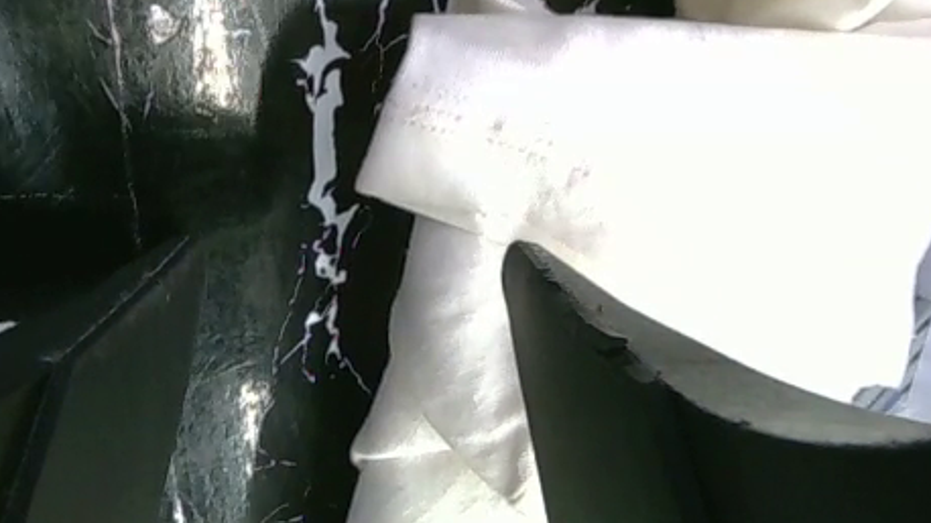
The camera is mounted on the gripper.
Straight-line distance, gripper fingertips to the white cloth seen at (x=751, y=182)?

3.5in

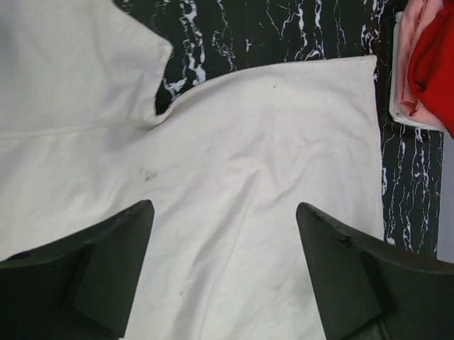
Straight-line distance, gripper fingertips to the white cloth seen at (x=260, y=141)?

9.6in

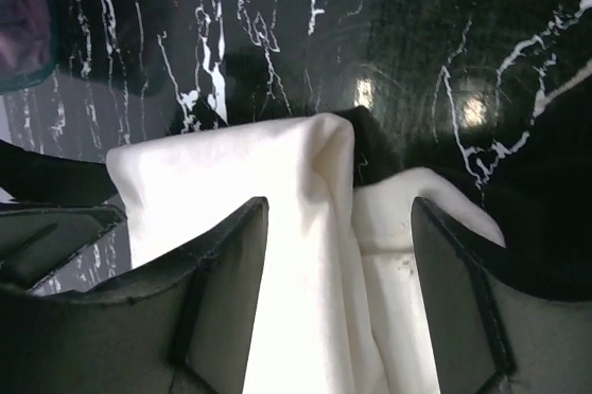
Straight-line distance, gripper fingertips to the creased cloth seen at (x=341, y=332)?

1.9in

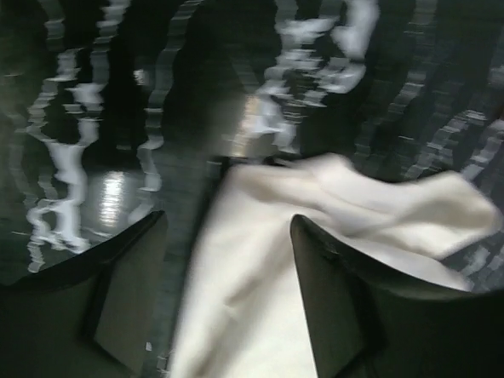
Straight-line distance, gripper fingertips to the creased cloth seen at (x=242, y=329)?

4.6in

